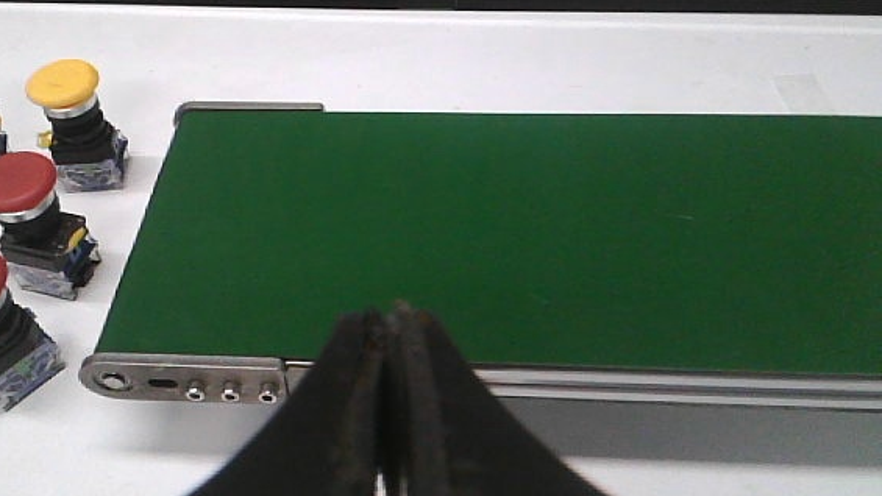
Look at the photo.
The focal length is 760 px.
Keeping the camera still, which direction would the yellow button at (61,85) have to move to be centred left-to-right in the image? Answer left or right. right
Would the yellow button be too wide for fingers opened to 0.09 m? no
